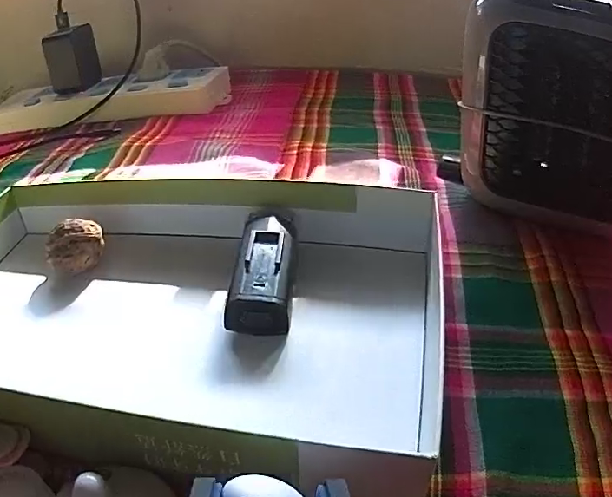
Q1. From this vantage point, how far off is the spot at pixel <312, 191> (m)?
A1. 0.257

Q2. How much extra depth does the spot at pixel <499, 126> have over the spot at pixel <403, 304> (m)?
A2. 0.036

Q3. Does the spot at pixel <95, 468> sit beyond the 0.071 m mark from the camera?
A3. Yes

Q4. closest to cam between the spot at pixel <544, 140> and the spot at pixel <241, 364>?
A4. spot at pixel <241, 364>

Q5. How far is it from the spot at pixel <499, 126> over to the spot at pixel <474, 149> (m)?
A5. 0.023

